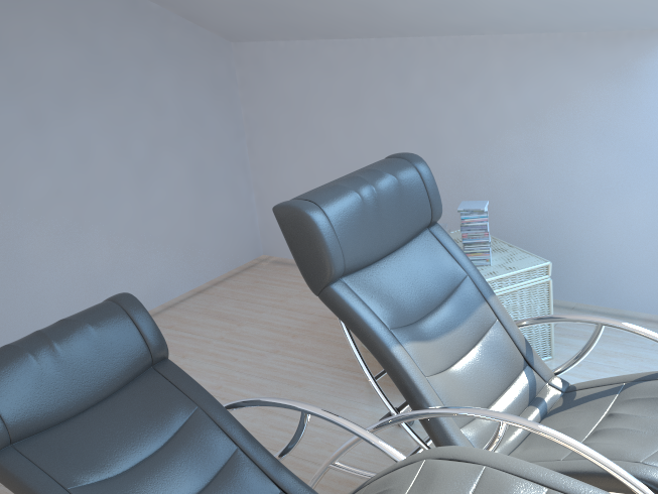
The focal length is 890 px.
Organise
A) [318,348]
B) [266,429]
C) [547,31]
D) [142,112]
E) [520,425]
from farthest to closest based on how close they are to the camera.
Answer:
[142,112]
[318,348]
[547,31]
[266,429]
[520,425]

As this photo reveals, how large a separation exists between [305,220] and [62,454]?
1.03 meters

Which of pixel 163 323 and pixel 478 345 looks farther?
pixel 163 323

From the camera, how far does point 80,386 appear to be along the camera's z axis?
2912 mm

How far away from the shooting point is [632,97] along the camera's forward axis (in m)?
4.33

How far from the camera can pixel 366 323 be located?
9.61 ft

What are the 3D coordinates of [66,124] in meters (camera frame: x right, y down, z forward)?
(-1.42, -0.66, 4.93)

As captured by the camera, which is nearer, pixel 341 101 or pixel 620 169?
pixel 620 169

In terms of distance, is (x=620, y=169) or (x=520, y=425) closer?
(x=520, y=425)

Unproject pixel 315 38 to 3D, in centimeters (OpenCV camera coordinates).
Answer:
(-8, -125, 538)

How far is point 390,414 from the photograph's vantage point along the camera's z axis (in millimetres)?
3022

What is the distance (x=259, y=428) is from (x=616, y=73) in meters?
2.42

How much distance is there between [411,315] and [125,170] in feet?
8.86

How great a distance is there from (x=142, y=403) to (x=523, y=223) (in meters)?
2.66

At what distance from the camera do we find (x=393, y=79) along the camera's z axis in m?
5.15

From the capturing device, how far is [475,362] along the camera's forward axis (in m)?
3.19

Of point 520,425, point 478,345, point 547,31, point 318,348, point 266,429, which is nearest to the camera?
point 520,425

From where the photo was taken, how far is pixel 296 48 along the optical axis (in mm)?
5521

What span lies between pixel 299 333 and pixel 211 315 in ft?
2.28

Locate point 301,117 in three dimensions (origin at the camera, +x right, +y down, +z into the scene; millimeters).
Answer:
(-170, -817, 5673)

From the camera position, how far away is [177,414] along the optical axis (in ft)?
9.76

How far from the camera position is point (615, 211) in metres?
4.57

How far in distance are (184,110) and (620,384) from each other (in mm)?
3410
